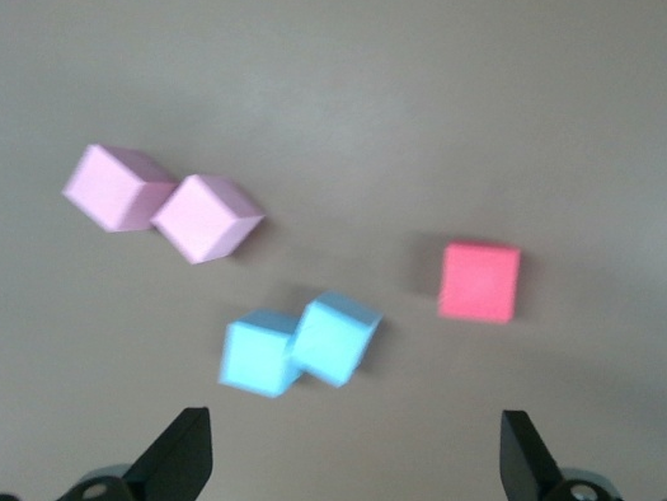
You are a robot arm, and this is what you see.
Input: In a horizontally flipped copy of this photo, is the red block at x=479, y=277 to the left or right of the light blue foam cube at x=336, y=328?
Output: Left.
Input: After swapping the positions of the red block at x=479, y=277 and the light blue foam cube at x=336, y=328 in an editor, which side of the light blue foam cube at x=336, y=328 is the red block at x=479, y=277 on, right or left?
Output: Left.
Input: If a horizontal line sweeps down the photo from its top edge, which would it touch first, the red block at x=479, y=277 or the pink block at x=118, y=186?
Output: The pink block.
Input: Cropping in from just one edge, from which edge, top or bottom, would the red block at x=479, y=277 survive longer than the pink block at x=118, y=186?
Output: Top.
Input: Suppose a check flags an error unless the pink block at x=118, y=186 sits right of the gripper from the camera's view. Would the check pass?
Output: No.
